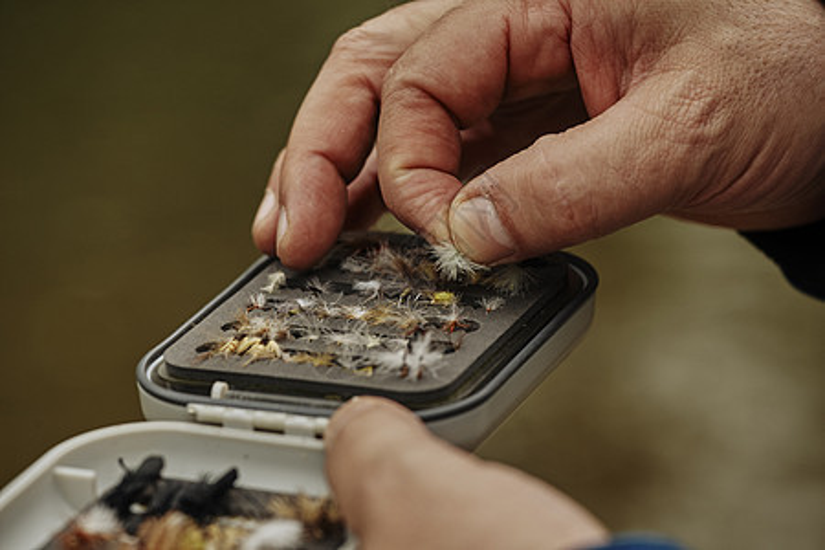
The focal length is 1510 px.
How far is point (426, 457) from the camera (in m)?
0.312
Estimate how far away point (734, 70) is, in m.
0.413
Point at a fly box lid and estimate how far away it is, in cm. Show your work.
Pixel: (373, 336)
Opposite edges: (138, 365), (589, 314)
Size in pixels = √((589 − 138)² + (365 − 314)²) = 454 px
Actual size ≈ 11.5 cm
Distance = focal length × actual size / size in pixels = 1510 × 11.5 / 454 = 38.2 cm
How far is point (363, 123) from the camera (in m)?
0.493
